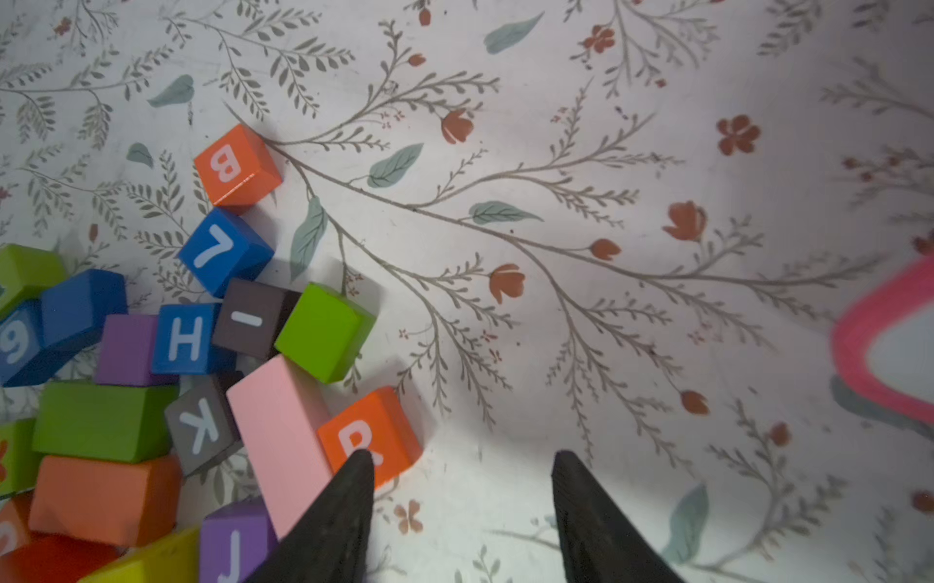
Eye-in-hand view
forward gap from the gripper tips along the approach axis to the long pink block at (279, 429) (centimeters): 3
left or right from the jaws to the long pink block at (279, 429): left
